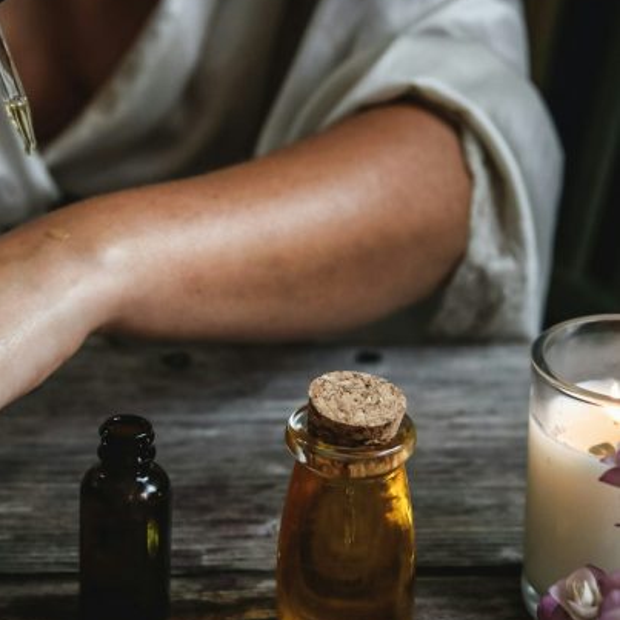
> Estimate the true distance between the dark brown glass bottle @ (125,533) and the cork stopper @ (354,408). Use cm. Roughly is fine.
~11 centimetres.
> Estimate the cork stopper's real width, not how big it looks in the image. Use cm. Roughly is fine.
~3 centimetres.
